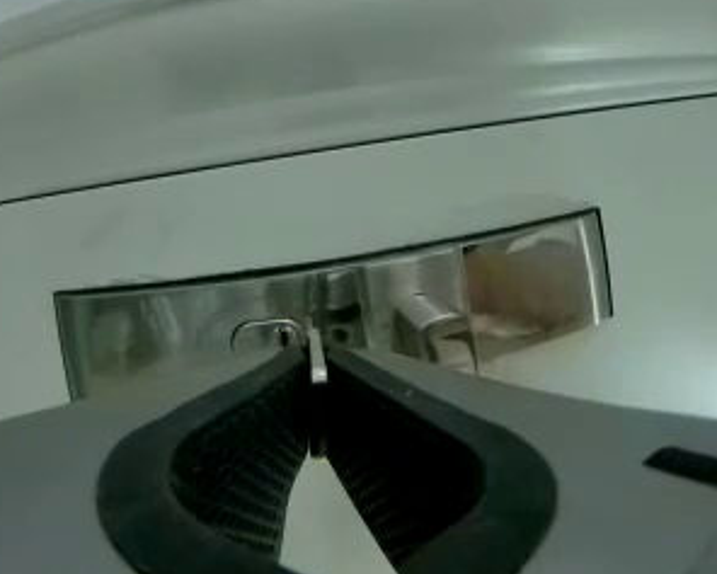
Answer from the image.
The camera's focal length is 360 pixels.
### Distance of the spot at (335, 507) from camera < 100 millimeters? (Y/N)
N

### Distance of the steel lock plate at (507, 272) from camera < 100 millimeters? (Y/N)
N

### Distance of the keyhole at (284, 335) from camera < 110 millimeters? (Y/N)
N

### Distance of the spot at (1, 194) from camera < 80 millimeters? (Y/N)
N

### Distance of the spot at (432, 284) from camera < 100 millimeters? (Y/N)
N

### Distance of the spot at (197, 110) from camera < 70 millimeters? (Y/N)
N

